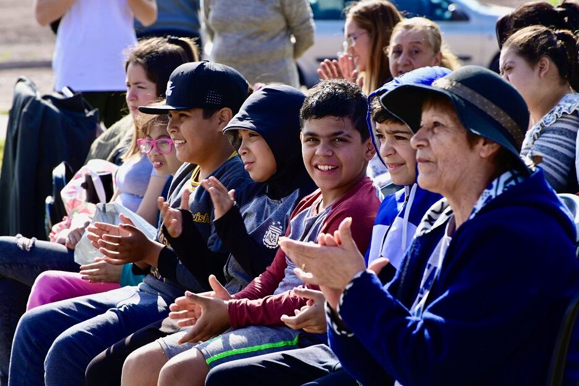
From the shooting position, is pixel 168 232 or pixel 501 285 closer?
pixel 501 285

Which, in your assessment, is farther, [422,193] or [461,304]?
[422,193]

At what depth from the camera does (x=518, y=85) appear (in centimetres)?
643

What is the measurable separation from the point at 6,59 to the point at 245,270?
2349 centimetres

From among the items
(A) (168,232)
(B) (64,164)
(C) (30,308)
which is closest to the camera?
(A) (168,232)

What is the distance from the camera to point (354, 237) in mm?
5223

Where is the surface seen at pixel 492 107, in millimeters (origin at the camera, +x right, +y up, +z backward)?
(505, 214, -3829)

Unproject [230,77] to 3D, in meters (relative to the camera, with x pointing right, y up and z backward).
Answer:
(-0.27, 0.52, -6.92)

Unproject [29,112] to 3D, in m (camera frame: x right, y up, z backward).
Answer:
(-1.62, 0.50, -9.54)

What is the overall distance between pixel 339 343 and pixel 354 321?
29cm

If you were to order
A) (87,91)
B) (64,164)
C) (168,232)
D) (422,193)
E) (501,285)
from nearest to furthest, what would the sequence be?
(501,285) < (422,193) < (168,232) < (64,164) < (87,91)

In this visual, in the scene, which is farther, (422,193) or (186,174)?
(186,174)

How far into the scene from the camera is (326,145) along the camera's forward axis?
549 centimetres

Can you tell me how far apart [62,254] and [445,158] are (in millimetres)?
4206

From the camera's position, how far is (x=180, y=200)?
6718mm

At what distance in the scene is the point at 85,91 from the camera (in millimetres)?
10992

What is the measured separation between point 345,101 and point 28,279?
274 centimetres

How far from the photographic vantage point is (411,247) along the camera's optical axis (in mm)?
4259

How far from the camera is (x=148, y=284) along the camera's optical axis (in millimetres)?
6779

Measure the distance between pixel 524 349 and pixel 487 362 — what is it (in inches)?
5.9

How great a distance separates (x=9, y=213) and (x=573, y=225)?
663 centimetres

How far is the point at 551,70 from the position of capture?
6.42 meters

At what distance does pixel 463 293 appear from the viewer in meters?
3.62
